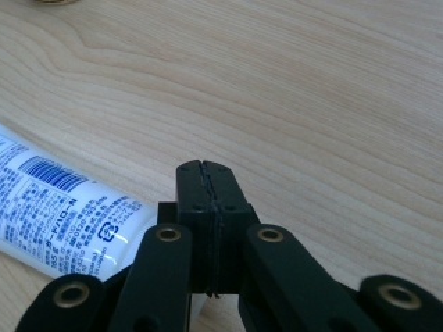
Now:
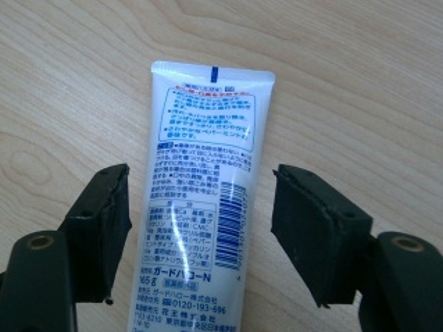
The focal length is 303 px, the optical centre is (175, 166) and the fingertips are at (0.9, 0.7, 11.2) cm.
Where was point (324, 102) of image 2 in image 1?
[197, 108]
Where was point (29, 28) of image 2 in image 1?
out of view
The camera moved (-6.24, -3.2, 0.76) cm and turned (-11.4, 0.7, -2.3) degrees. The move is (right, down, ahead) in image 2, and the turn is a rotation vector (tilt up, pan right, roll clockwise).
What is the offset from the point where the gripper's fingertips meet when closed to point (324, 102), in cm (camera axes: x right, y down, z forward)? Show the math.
Match in image 1: (197, 108)
Lens distortion: small
With the camera's turn undone = (197, 108) rotated by (11.4, -0.7, 2.3) degrees = (198, 43)
Shift in x = 198 - 324 = -126 px
Pixels from centre = 198 - 175 = 23 px
Depth = (focal length * move right - pixels from centre * move ahead) / shift = (303 * (-6.24) - 23 * 0.76) / (-126) = (-1890.72 - 17.48) / (-126) = -1908.2 / (-126) = 15.1 cm
Right of the camera = (x - centre x) * depth / focal length = (324 - 175) * 15.1 / 303 = 7.4 cm
Down from the camera = (y - centre y) * depth / focal length = (102 - 166) * 15.1 / 303 = -3.2 cm
Offset = (right, down, depth) - fingertips = (7.4, -3.2, 15.1) - (0.9, 0.7, 11.2) = (6.5, -3.9, 3.9) cm
Would the fingertips close on that exact spot? no
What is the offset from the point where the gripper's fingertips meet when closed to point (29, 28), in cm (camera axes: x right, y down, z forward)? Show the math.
Match in image 1: out of view, so can't triangulate
Estimated depth: about 17.5 cm
Right of the camera = (x - centre x) * depth / focal length = (29 - 175) * 17.5 / 303 = -8.4 cm
Down from the camera = (y - centre y) * depth / focal length = (28 - 166) * 17.5 / 303 = -8.0 cm
Offset = (right, down, depth) - fingertips = (-8.4, -8.0, 17.5) - (0.9, 0.7, 11.2) = (-9.3, -8.7, 6.3) cm
Would the fingertips close on that exact spot? no
